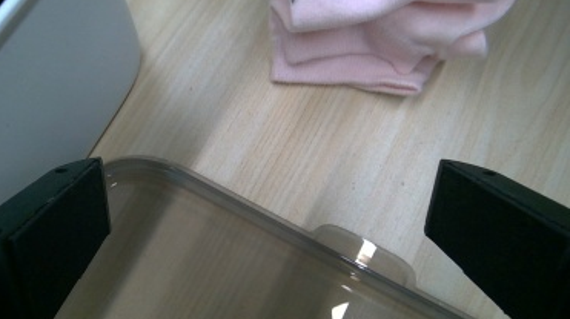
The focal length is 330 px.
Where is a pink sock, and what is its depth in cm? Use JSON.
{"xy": [380, 39], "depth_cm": 14.4}
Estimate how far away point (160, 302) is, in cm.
13.3
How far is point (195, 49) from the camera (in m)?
0.161
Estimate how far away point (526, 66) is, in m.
0.158
